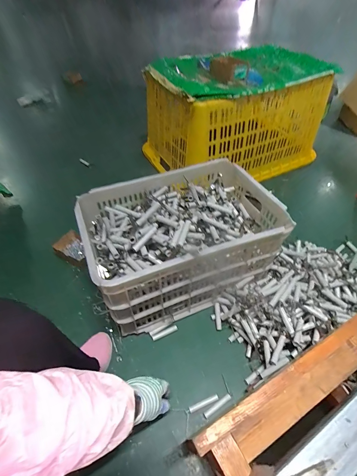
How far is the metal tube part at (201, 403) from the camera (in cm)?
62.6
